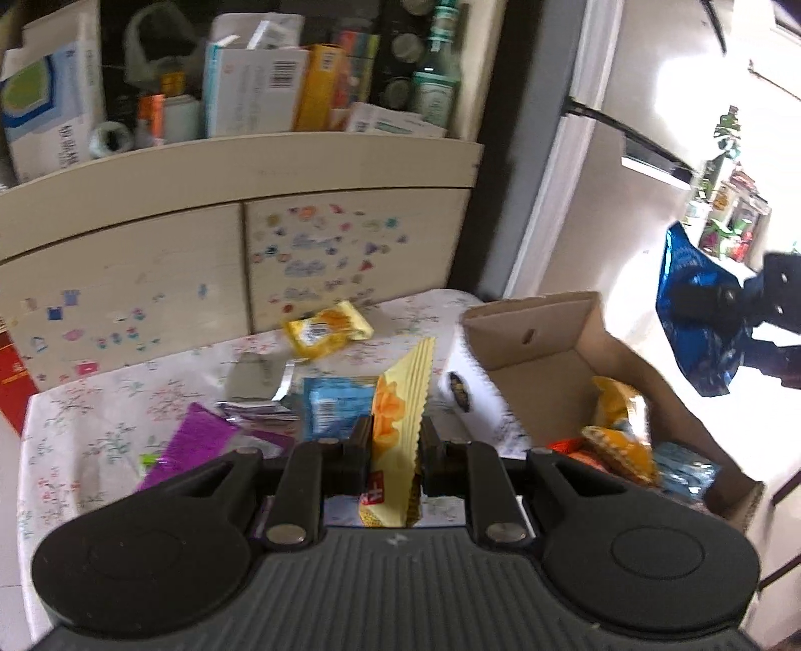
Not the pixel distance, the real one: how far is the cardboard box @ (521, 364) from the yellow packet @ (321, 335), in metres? 0.208 metres.
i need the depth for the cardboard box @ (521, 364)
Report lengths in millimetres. 374 millimetres.
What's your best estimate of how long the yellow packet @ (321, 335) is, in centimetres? 8.1 centimetres.
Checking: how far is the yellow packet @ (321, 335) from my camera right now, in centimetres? 37.0 centimetres.
